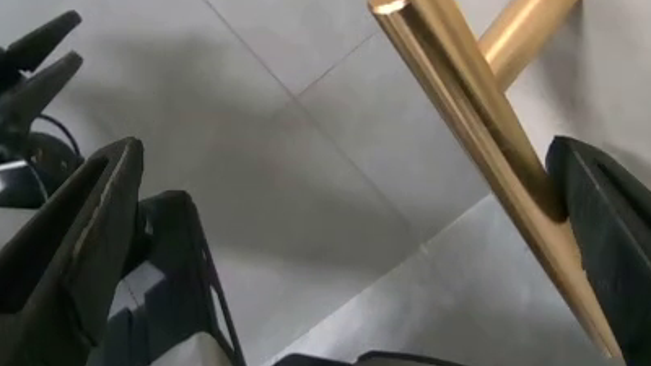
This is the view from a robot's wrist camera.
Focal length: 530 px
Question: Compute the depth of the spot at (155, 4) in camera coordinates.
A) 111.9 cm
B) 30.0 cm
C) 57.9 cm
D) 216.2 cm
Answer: C)

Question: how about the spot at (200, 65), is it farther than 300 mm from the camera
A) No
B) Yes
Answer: B)

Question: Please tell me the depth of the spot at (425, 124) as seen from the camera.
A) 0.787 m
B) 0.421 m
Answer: A)

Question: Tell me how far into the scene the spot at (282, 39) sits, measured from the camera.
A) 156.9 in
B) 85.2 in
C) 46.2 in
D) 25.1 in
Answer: D)

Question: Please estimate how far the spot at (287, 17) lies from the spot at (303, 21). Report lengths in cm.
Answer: 2.0 cm

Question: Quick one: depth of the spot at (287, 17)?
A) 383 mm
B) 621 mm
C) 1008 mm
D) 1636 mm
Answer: B)

